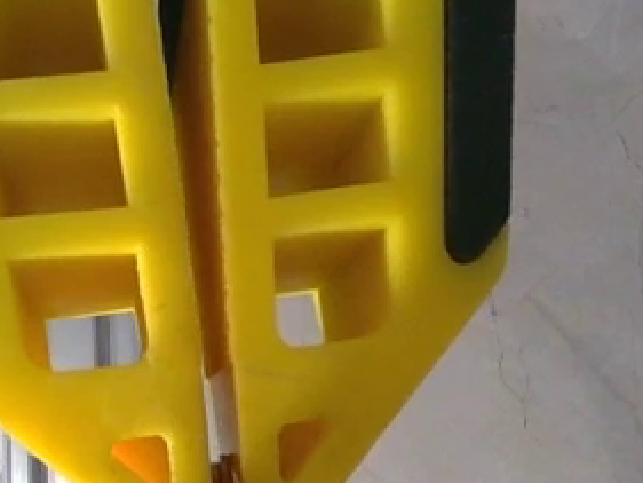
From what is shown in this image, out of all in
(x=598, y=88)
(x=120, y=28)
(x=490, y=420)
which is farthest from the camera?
(x=598, y=88)

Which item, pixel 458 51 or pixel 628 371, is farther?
pixel 628 371

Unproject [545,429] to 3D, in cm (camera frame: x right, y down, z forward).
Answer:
(9.3, 7.9, 38.5)

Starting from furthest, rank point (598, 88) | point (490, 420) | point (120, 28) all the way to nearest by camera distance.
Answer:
1. point (598, 88)
2. point (490, 420)
3. point (120, 28)

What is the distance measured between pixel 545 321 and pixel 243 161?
0.351 meters

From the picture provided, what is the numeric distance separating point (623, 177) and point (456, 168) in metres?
0.387

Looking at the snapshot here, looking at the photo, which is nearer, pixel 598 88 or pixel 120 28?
pixel 120 28

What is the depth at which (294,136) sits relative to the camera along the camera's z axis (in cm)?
7.9

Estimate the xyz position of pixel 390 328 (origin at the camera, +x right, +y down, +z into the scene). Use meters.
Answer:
(0.006, 0.008, 0.080)

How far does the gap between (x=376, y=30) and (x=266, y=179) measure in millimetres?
16

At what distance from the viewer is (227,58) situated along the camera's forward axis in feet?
0.241

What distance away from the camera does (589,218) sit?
17.01 inches

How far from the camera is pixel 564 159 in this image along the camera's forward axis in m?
0.446

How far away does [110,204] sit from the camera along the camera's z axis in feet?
0.265

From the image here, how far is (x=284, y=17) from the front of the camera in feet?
0.264

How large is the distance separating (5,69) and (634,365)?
0.370m

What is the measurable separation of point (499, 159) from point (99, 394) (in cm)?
4.0

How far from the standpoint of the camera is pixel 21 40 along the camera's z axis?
0.074 meters

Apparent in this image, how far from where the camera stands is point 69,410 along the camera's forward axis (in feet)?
0.242

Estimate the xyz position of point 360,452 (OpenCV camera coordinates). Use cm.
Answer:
(0.3, 1.9, 8.1)

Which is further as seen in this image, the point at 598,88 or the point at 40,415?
the point at 598,88

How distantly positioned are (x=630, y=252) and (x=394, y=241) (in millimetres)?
371

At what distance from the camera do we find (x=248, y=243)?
7.6cm
